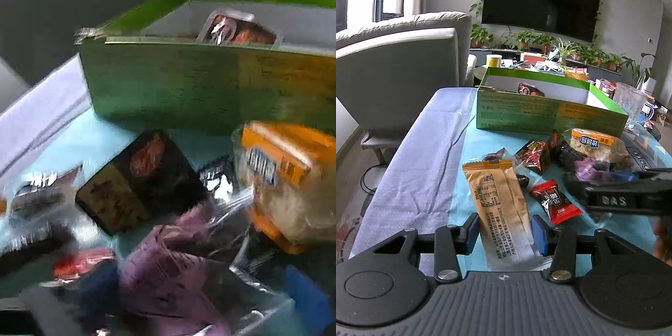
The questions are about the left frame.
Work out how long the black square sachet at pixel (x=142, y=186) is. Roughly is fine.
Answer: 57 mm
